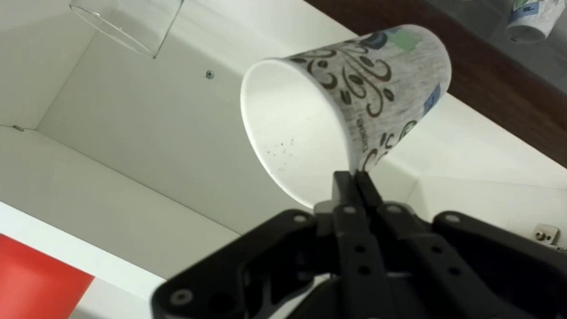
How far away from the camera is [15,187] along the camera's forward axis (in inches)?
11.09

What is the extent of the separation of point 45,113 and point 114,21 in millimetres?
308

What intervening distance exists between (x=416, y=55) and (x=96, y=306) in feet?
1.84

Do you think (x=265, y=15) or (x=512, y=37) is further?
(x=512, y=37)

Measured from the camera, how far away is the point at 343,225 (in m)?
0.11

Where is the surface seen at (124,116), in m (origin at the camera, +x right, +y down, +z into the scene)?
(-0.238, -0.064, 0.528)

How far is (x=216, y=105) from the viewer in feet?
1.80

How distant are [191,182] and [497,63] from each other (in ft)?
1.40

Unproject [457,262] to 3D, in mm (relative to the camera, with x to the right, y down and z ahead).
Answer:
(45, 27, 91)

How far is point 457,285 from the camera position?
0.267ft

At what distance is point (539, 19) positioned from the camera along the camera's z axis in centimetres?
54.6

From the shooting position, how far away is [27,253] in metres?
0.27

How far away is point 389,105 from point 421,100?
3.5 cm

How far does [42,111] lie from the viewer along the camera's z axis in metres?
0.50

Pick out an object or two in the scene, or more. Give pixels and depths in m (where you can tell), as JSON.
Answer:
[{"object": "clear glass", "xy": [129, 17]}, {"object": "cup", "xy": [379, 80], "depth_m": 0.174}]

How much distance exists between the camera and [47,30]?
41.9 cm

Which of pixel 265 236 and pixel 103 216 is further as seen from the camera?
pixel 103 216

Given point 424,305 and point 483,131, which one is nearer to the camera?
point 424,305
